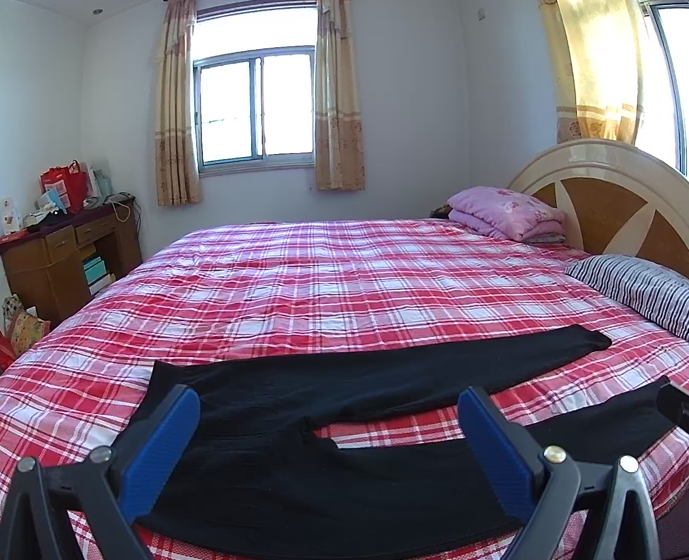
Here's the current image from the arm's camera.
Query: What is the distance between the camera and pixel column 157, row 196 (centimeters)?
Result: 220.6 centimeters.
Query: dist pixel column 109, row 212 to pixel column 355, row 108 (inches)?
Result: 79.2 inches.
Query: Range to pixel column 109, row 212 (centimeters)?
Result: 180.9 centimeters.
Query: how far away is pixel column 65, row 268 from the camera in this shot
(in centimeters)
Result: 132.6 centimeters.
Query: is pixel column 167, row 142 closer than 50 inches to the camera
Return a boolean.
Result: False
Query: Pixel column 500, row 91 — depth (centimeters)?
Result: 171.9 centimeters.
